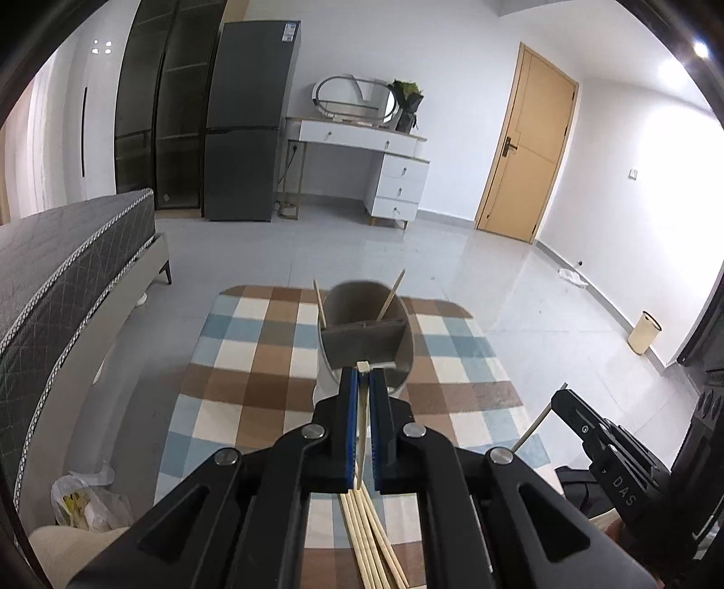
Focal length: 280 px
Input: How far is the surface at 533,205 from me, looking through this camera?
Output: approx. 2.53 m
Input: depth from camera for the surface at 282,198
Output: approx. 2.06 m
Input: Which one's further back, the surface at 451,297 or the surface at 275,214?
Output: the surface at 275,214
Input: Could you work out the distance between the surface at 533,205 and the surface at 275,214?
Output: approx. 2.66 m
